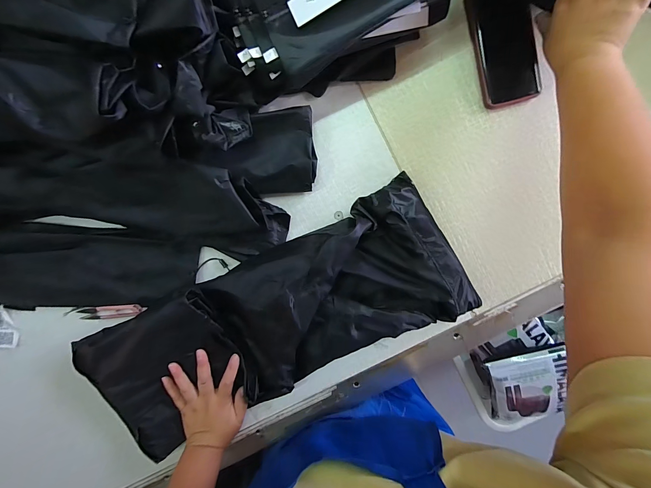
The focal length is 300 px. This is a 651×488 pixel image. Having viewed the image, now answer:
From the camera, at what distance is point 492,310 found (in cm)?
47.8

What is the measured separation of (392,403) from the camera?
0.529m

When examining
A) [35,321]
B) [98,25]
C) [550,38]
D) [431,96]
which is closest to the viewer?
[98,25]

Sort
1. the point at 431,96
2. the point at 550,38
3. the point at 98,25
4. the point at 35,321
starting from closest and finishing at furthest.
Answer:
the point at 98,25, the point at 550,38, the point at 431,96, the point at 35,321

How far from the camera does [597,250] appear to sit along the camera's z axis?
9.64 inches

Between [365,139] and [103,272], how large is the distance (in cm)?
45.4

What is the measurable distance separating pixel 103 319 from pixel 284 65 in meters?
0.469

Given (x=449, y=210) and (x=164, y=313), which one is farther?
(x=449, y=210)

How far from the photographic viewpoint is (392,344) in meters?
0.484

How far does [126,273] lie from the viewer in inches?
18.34

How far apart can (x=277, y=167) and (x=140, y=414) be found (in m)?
0.438

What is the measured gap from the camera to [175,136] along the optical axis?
14.35 inches

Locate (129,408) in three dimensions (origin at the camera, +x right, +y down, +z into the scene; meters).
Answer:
(-0.304, 0.254, 0.458)

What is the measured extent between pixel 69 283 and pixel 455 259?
1.941 ft

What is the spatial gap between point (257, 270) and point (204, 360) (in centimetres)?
17.5

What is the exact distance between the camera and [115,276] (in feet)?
1.531

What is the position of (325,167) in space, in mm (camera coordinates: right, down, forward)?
(0, -116, 447)

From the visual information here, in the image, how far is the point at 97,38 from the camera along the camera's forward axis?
314 millimetres

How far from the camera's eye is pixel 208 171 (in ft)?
1.230

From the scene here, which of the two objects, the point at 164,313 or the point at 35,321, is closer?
the point at 164,313

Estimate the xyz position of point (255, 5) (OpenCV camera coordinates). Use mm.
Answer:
(-78, -268, 332)

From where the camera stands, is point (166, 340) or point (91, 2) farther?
point (166, 340)

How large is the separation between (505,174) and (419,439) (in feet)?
1.267
